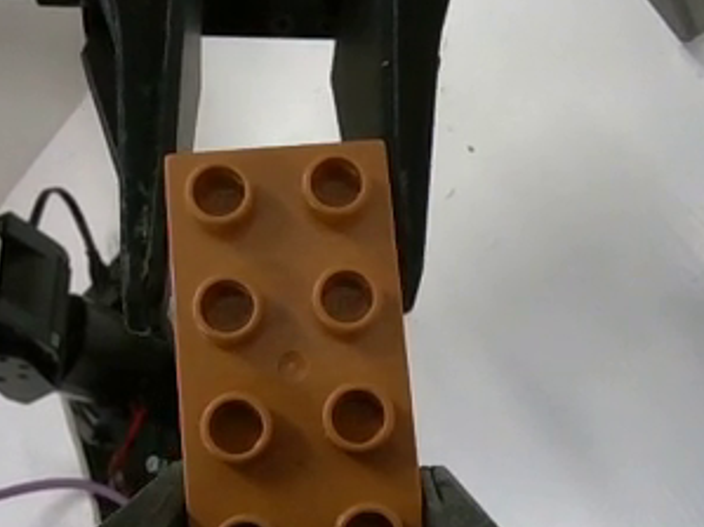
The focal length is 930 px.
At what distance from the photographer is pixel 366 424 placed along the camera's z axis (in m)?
0.12

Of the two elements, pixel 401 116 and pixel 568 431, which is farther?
pixel 568 431

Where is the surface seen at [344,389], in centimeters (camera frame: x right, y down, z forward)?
(-0.1, 1.7, 12.2)

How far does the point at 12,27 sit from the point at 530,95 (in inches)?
17.64

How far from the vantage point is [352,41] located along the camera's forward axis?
17.2 cm

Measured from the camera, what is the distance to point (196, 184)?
130mm

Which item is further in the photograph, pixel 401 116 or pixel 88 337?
pixel 88 337

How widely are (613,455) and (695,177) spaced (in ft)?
0.41

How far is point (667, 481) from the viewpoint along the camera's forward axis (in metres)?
0.36

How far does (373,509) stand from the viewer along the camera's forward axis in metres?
0.12

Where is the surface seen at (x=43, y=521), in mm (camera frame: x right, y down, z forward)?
(-214, 179, 624)

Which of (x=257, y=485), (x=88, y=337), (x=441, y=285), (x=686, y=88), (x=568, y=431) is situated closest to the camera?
(x=257, y=485)

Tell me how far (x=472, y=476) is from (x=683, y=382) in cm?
10.4

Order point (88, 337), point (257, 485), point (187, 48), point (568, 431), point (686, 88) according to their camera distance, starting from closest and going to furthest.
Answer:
point (257, 485) → point (187, 48) → point (568, 431) → point (686, 88) → point (88, 337)

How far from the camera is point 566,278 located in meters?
0.42

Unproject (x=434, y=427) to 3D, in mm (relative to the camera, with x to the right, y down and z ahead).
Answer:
(40, 79, 440)

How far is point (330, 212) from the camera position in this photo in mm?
128

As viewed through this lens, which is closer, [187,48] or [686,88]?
[187,48]

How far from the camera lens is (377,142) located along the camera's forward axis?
0.440ft

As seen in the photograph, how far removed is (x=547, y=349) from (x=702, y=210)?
88 mm

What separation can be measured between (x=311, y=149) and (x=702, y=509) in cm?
27.3

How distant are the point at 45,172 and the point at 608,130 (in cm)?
52.3

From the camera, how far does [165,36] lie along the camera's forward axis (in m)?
0.14
